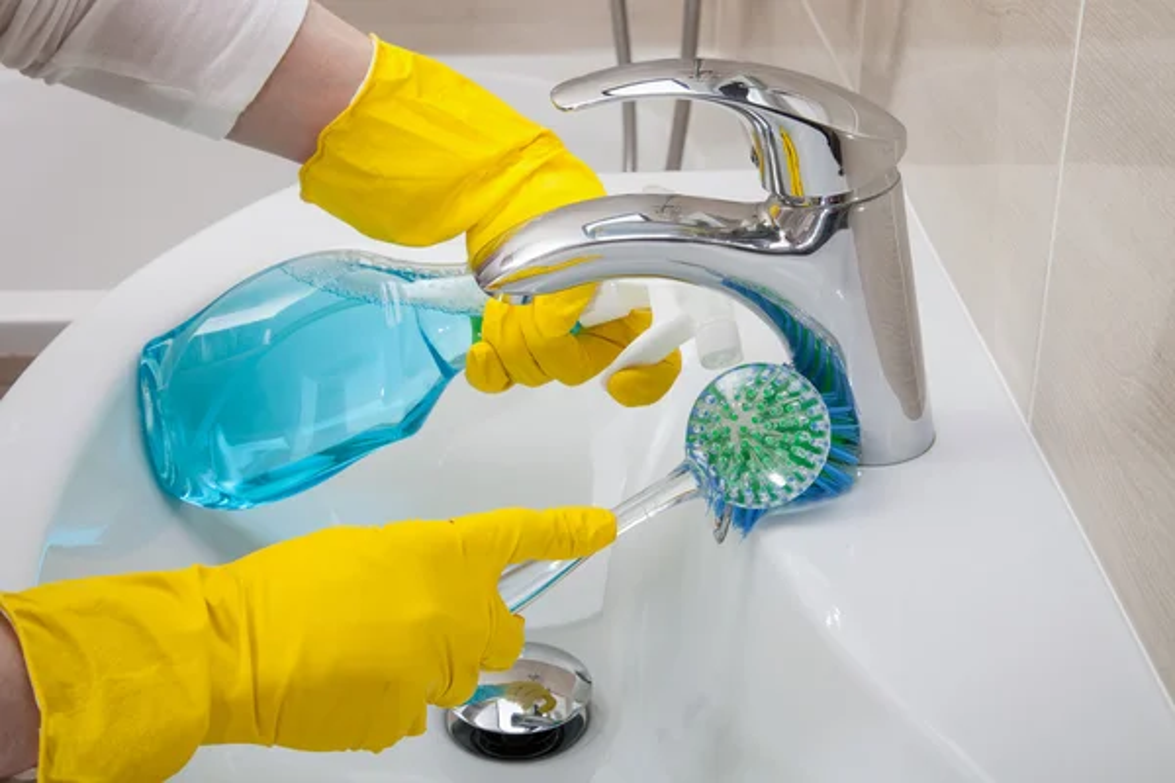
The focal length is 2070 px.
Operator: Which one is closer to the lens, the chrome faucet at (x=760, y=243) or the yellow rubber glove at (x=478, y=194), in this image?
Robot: That's the chrome faucet.
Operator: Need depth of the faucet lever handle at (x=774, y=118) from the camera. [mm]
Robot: Depth: 777 millimetres.
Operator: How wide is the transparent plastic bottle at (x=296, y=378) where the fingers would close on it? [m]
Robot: roughly 0.097 metres
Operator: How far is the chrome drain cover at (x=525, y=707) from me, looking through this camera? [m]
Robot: The chrome drain cover at (x=525, y=707) sits about 0.908 metres away.
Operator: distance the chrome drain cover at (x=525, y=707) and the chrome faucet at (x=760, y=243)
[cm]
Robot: Close to 23.8 centimetres.
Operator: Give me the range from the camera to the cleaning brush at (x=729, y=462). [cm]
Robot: The cleaning brush at (x=729, y=462) sits about 84.7 centimetres away.
